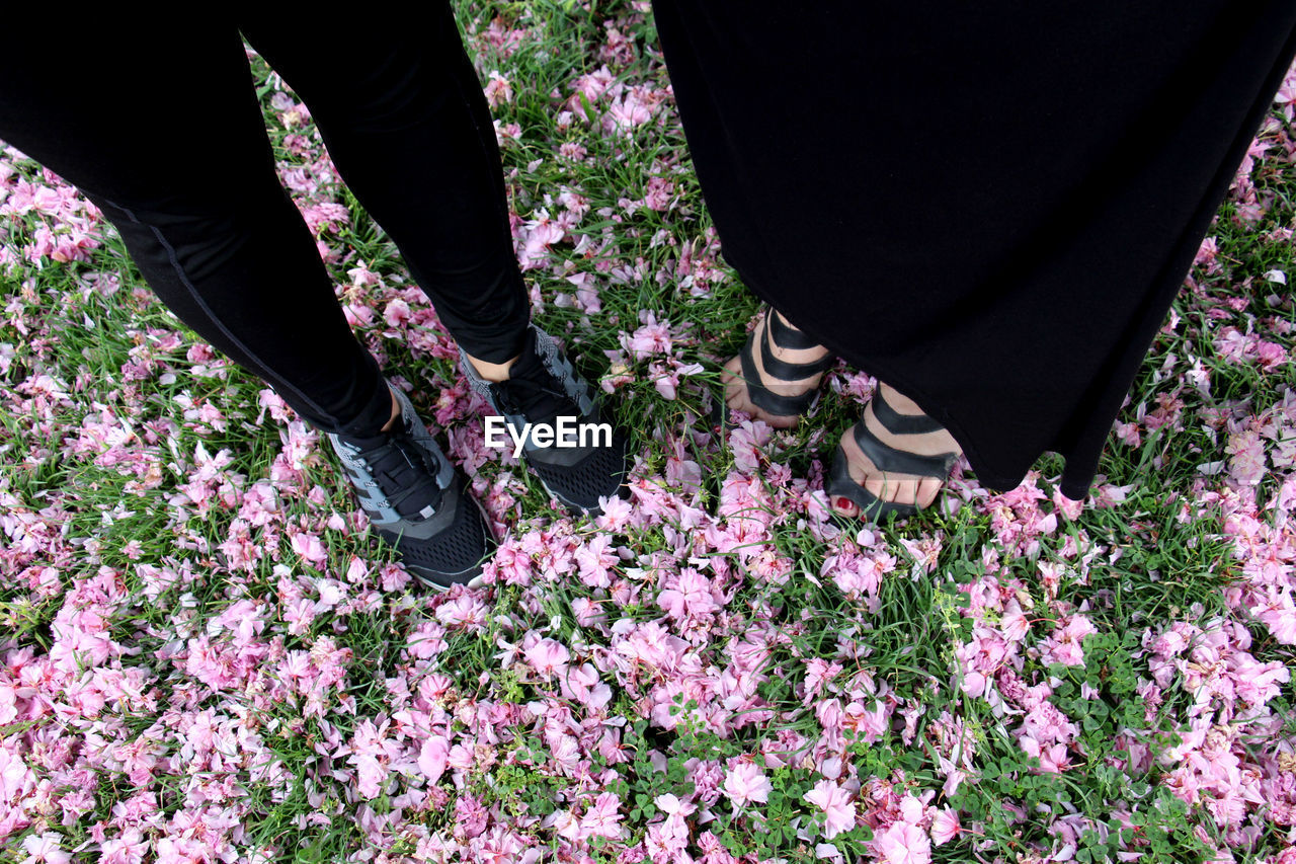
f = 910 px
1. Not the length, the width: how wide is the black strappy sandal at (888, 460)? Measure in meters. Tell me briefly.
Around 0.113 m across.
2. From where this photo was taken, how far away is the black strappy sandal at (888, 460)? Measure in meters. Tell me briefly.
Looks like 0.986 m.
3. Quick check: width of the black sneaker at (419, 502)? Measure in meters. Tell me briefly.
0.112 m wide.
